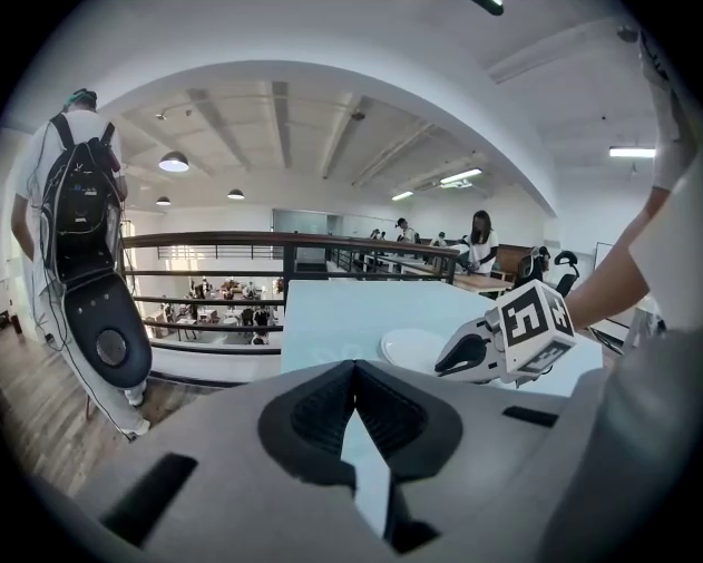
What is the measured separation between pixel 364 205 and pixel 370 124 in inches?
121.75

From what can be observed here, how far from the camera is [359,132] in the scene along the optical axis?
3.013m

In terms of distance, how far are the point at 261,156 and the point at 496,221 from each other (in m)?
6.991

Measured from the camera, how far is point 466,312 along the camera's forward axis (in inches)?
22.73

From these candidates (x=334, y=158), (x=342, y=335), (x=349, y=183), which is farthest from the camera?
(x=349, y=183)

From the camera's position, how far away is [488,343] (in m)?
0.178

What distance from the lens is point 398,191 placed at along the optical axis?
5728 mm

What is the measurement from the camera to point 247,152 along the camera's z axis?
12.156 ft

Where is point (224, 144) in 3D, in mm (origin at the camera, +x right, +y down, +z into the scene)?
(-3246, -3499, 2922)

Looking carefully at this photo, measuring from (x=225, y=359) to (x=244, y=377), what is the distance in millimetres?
217

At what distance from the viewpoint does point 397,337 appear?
36.1 centimetres

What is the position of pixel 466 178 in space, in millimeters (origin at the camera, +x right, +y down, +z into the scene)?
(2765, -2455, 3203)

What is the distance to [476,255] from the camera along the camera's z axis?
5.802 ft

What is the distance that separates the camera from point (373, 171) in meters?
4.483

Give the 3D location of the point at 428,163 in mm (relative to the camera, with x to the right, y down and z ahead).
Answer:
(2047, -3130, 3682)

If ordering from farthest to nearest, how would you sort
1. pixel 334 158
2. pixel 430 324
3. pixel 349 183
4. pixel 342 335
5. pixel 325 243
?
pixel 349 183
pixel 334 158
pixel 325 243
pixel 430 324
pixel 342 335

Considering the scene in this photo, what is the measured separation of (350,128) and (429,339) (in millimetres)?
4329

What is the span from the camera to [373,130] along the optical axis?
2.916 metres

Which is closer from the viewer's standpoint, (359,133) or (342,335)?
(342,335)

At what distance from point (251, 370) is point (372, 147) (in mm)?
4950

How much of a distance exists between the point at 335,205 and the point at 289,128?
2946 millimetres

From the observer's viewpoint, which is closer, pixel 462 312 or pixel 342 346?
pixel 342 346

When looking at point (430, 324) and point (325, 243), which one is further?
point (325, 243)
